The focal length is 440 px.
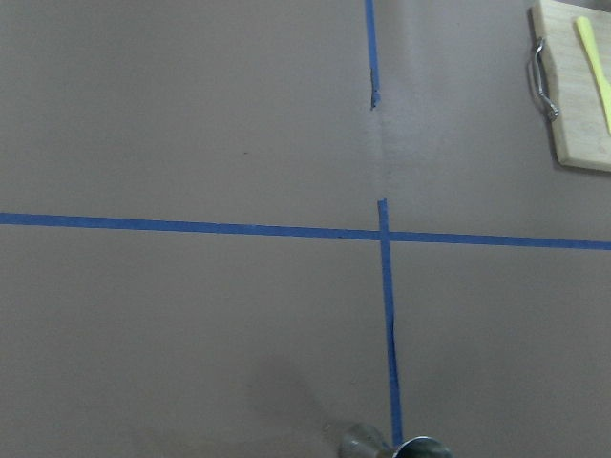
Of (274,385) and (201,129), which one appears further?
(201,129)

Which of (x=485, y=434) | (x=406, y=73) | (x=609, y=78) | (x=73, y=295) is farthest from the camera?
(x=609, y=78)

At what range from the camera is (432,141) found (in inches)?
19.45

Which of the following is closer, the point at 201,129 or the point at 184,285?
the point at 184,285

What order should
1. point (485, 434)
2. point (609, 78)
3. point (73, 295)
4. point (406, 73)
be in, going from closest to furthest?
point (73, 295) < point (485, 434) < point (406, 73) < point (609, 78)

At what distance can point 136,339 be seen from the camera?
1.246 feet

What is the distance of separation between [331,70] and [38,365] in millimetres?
402

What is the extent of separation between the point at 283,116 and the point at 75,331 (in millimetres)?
281

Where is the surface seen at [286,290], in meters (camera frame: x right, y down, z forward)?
(-0.018, 0.055, 0.416)

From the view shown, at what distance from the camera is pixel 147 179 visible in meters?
0.418

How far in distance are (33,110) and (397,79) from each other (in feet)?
1.233

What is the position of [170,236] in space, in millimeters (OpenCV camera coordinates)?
(-125, 4, 408)

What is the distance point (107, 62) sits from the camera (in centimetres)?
44.1

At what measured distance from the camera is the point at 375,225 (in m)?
0.452

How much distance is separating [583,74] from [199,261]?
1.673 feet

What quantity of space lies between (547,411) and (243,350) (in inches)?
11.97

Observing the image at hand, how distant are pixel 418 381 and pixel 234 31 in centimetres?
40.7

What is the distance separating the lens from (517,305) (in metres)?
0.460

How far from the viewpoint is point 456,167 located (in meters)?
0.491

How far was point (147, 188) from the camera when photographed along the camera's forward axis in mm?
416

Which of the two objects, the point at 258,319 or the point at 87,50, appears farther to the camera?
the point at 87,50

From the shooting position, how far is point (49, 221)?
391 mm

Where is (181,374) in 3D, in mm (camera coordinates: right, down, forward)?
(-106, 122, 379)
